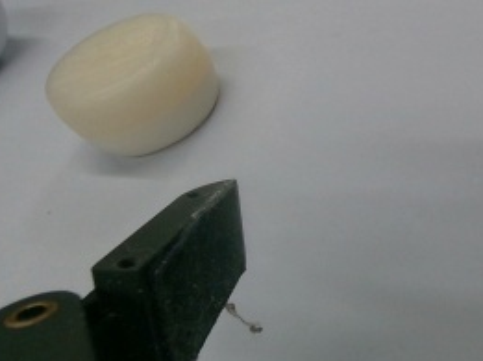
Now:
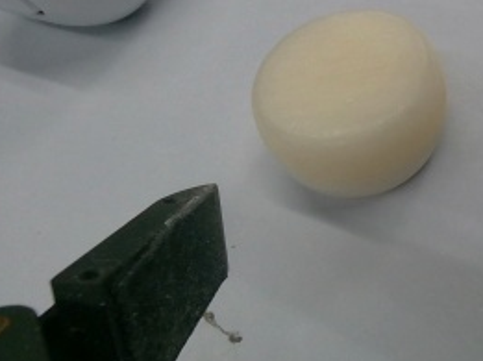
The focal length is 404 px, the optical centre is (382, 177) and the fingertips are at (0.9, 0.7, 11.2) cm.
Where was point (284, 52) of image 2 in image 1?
[74, 51]
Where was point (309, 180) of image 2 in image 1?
[104, 140]
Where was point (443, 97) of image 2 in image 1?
[203, 61]
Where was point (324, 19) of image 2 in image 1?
[109, 26]
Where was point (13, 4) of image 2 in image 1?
out of view
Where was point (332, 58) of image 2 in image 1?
[108, 47]
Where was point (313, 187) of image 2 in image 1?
[112, 149]
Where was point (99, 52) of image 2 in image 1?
out of view
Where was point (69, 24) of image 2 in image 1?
out of view
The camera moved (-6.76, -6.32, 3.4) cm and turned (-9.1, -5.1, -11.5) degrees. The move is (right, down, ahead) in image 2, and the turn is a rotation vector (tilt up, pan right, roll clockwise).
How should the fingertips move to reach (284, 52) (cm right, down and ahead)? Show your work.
Same point in image 1: (74, 51)
Lens distortion: small
With the camera's turn undone = (74, 51) rotated by (9.1, 5.1, 11.5) degrees = (144, -71)
Disparity in x = 144 - 284 = -140 px
Pixels from centre = 144 - 382 = -238 px
Depth = (focal length · move right - pixels from centre · move ahead) / disparity = (404 · (-6.76) - (-238) · 3.4) / (-140) = (-2731.04 - (-809.2)) / (-140) = -1921.84 / (-140) = 13.7 cm
Right of the camera = (x - centre x) · depth / focal length = (284 - 382) · 13.7 / 404 = -3.3 cm
Down from the camera = (y - centre y) · depth / focal length = (52 - 177) · 13.7 / 404 = -4.2 cm
Offset = (right, down, depth) - fingertips = (-3.3, -4.2, 13.7) - (0.9, 0.7, 11.2) = (-4.2, -4.9, 2.5) cm
Between the fingers? no
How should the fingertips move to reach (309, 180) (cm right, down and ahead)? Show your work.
Same point in image 1: (104, 140)
Lens distortion: small
With the camera's turn undone = (104, 140) rotated by (9.1, 5.1, 11.5) degrees = (164, 27)
Disparity in y = 27 - 180 = -153 px
Pixels from centre = 27 - 177 = -150 px
Depth = (focal length · move down - pixels from centre · move ahead) / disparity = (404 · (-6.32) - (-150) · 3.4) / (-153) = (-2553.28 - (-510)) / (-153) = -2043.28 / (-153) = 13.4 cm
Right of the camera = (x - centre x) · depth / focal length = (309 - 382) · 13.4 / 404 = -2.4 cm
Down from the camera = (y - centre y) · depth / focal length = (180 - 177) · 13.4 / 404 = 0.1 cm
Offset = (right, down, depth) - fingertips = (-2.4, 0.1, 13.4) - (0.9, 0.7, 11.2) = (-3.3, -0.6, 2.2) cm
Between the fingers? no
